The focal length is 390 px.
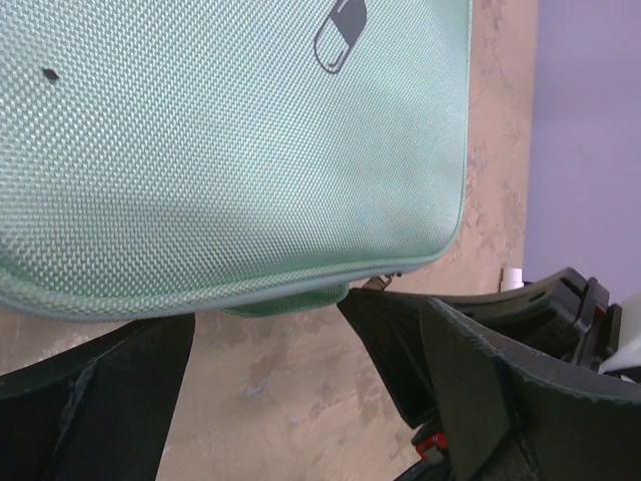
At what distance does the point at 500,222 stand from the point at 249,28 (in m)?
0.53

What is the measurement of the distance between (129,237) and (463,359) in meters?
0.09

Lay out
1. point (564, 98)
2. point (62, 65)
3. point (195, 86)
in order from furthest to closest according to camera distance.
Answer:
point (564, 98), point (195, 86), point (62, 65)

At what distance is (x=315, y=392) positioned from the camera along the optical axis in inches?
11.65

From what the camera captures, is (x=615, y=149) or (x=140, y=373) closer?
(x=140, y=373)

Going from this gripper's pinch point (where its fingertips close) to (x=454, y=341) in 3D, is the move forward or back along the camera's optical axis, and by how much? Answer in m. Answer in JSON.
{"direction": "back", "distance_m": 0.038}

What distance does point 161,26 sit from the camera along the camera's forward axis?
0.10 m

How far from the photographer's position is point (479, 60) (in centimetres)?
48.4

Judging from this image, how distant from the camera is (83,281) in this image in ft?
0.29

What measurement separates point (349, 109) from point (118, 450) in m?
0.13

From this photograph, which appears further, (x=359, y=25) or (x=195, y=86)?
(x=359, y=25)

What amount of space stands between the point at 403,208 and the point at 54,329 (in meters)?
0.17

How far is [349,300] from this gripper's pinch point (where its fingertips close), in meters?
0.08

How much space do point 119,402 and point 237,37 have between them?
10.5 centimetres

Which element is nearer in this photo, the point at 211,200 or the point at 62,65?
the point at 62,65

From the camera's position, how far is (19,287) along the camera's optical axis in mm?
81

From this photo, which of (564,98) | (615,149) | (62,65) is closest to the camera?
(62,65)

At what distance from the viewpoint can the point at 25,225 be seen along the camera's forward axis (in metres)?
0.08

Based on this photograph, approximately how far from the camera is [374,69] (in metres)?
0.17

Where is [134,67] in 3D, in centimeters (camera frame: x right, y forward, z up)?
(-4.8, 9.6, 4.4)

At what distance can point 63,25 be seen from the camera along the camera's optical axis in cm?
8.6

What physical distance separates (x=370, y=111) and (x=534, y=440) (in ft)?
0.44

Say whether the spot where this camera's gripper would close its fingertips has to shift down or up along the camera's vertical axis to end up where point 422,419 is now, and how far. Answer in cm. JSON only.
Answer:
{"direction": "down", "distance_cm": 6.2}

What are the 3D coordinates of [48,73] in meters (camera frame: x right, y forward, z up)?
(-0.060, 0.084, 0.037)

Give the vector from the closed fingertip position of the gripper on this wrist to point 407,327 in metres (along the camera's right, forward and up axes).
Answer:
(0.050, 0.055, -0.019)

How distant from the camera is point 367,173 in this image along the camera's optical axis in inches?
6.55

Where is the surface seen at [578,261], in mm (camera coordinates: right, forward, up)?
(404, 621, -28)
